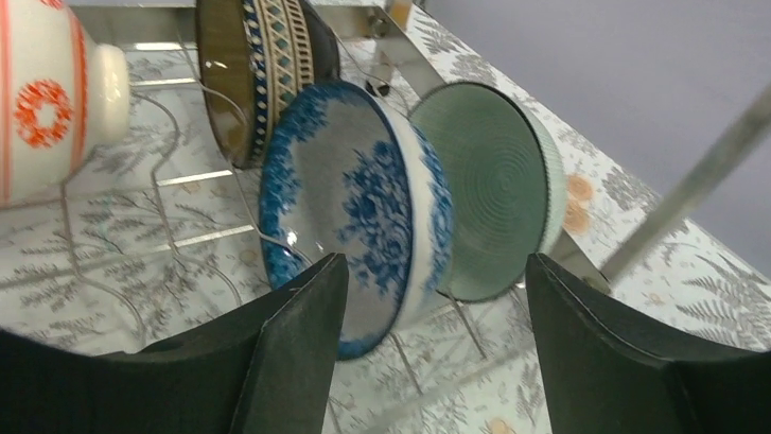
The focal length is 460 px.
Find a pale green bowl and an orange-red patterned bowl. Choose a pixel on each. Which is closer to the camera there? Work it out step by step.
Pale green bowl: pixel (487, 190), depth ~ 22.1 cm
Orange-red patterned bowl: pixel (41, 79), depth ~ 17.2 cm
Depths: 17.2 < 22.1
Closer to the camera: orange-red patterned bowl
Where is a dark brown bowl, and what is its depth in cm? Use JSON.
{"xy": [259, 47], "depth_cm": 20.5}
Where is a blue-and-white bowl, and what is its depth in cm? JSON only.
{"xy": [354, 206], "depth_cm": 24.4}
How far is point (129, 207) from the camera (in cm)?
27.3
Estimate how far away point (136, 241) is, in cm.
26.1
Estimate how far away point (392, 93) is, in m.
0.422
